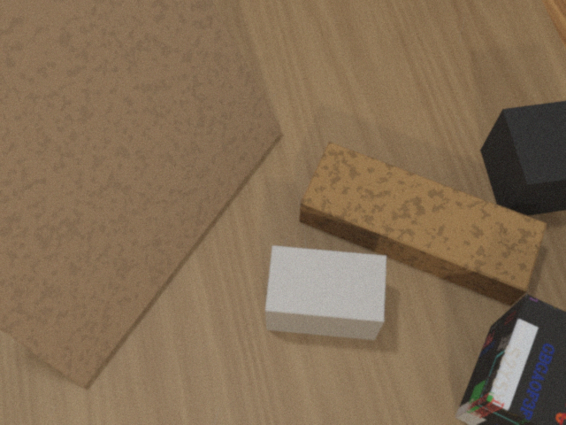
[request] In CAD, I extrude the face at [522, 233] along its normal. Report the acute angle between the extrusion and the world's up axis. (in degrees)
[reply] 0
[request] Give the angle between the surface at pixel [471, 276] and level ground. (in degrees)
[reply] 90
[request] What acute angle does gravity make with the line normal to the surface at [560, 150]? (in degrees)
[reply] 0
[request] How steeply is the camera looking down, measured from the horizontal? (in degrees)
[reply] 66
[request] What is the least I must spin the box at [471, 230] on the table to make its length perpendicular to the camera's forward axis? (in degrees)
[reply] 23
